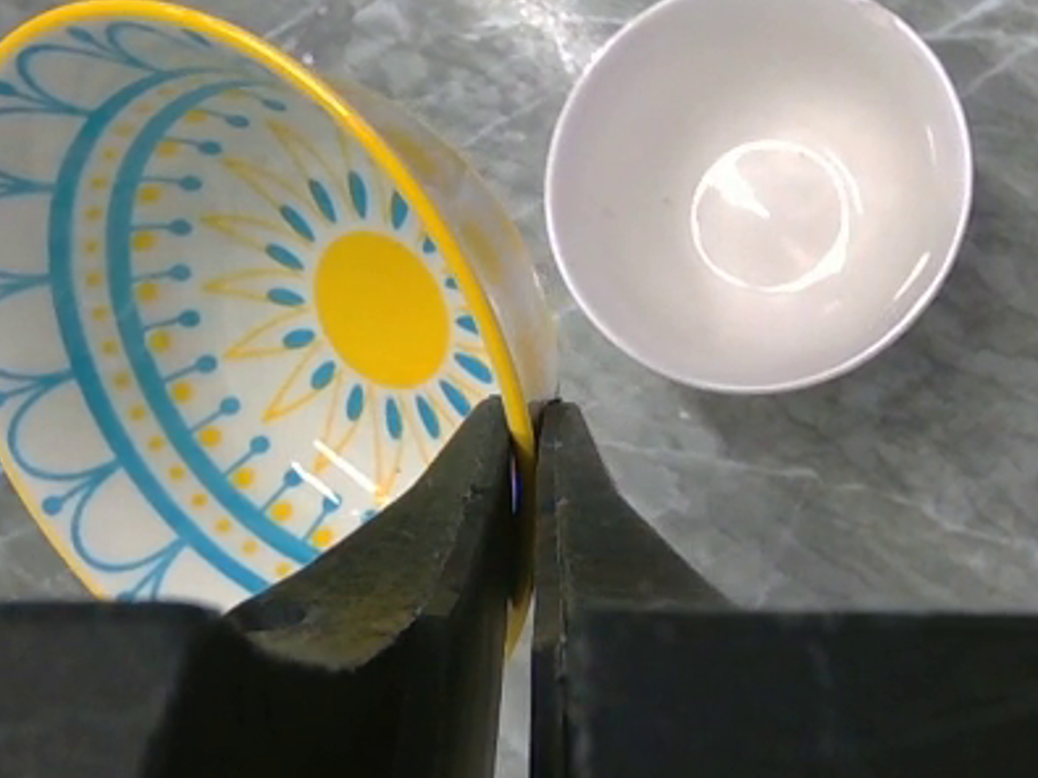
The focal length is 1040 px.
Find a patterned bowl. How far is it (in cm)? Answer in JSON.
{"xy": [243, 319], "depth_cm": 20.3}
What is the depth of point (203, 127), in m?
0.177
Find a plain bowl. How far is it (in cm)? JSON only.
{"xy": [760, 182], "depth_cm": 32.0}
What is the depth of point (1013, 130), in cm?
32.4
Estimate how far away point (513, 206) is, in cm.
37.2
